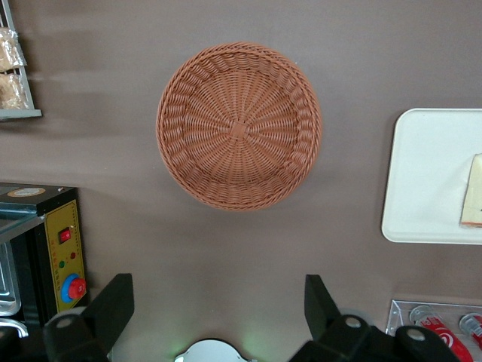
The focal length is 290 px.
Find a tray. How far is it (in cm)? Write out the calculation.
Location: (437, 142)
Edge pixels: (431, 242), (434, 109)
Size in pixels = √((434 - 431)² + (242 - 109)²) = 133 px
Physical size ≈ 26.8 cm
Depth = focal length × physical size / size in pixels = 290 × 26.8 / 133 = 58.4 cm
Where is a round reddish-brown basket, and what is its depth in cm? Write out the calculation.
Location: (238, 130)
Edge pixels: (180, 67), (297, 184)
Size in pixels = √((297 - 180)² + (184 - 67)²) = 165 px
Physical size ≈ 28.9 cm
Depth = focal length × physical size / size in pixels = 290 × 28.9 / 165 = 50.8 cm
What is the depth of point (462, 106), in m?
0.53
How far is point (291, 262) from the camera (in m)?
0.64
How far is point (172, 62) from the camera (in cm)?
54.6
